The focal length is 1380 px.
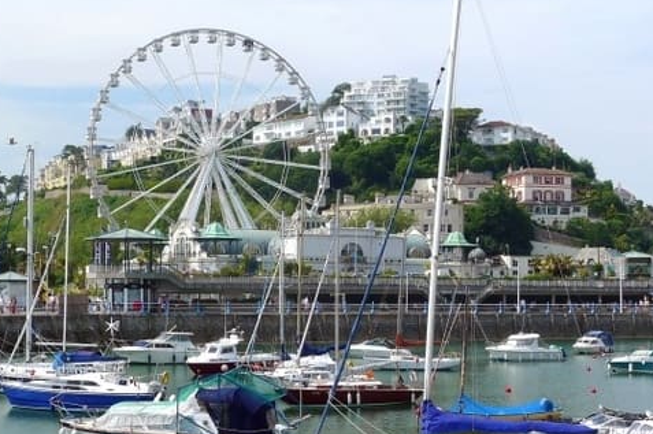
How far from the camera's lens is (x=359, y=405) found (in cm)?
5386

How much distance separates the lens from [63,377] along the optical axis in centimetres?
5425

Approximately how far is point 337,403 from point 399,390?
274cm

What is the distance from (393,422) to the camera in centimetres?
5069

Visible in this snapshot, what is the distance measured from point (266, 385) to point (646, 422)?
11244 millimetres

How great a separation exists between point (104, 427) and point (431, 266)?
13974 millimetres

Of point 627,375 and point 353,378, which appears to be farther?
point 627,375

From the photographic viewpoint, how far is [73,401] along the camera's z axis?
52450 mm

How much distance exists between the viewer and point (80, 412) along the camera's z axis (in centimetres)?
5152

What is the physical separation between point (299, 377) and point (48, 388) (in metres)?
9.88

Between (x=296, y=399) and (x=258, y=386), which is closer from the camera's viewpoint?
(x=258, y=386)

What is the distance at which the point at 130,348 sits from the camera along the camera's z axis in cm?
7537

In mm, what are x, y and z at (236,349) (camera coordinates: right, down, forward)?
(-4820, 7085, 73288)

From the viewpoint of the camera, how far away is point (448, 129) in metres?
31.8

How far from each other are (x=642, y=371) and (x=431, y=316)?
148 feet

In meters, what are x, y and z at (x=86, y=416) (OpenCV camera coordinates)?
(-8.77, 7.32, 50.18)

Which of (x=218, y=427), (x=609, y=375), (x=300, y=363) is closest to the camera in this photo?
(x=218, y=427)

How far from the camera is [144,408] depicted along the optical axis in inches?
1632

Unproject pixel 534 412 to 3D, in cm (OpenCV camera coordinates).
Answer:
(671, 631, 4445)

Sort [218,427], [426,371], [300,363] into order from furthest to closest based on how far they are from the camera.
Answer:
[300,363]
[218,427]
[426,371]

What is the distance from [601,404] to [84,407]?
22169mm

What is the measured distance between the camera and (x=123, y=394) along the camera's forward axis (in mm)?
52173
